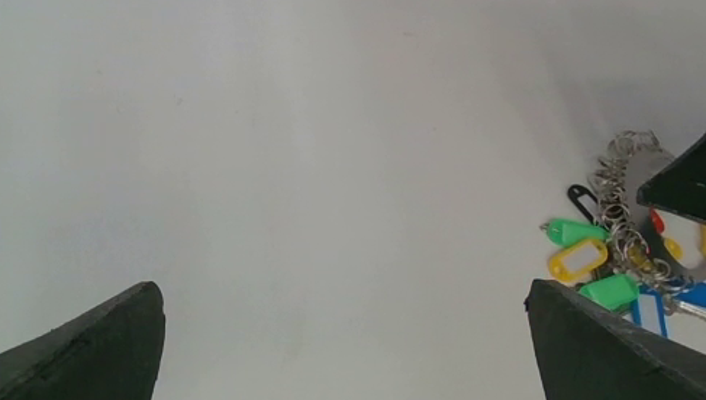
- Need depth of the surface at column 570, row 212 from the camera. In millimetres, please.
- 490 mm
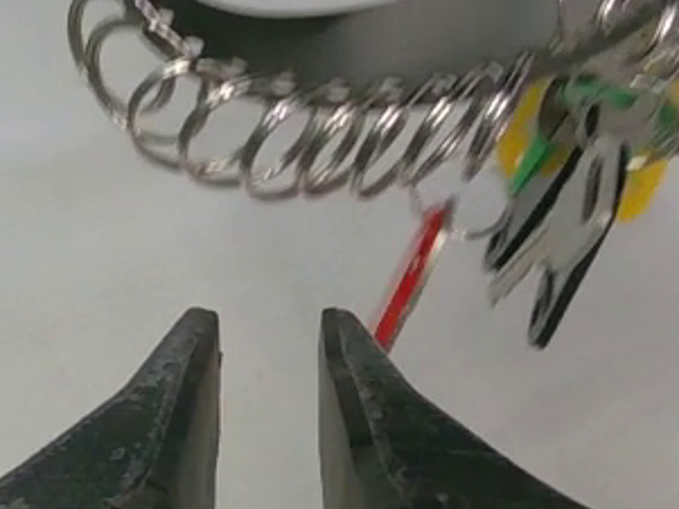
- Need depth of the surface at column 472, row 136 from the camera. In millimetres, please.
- 149 mm
